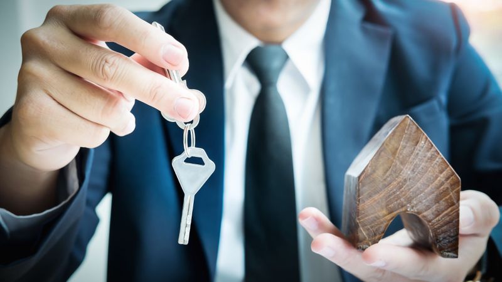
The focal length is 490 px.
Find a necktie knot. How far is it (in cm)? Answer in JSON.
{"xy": [267, 63], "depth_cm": 46.1}
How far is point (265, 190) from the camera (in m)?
0.442
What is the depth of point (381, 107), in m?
0.476
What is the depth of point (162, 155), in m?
0.464
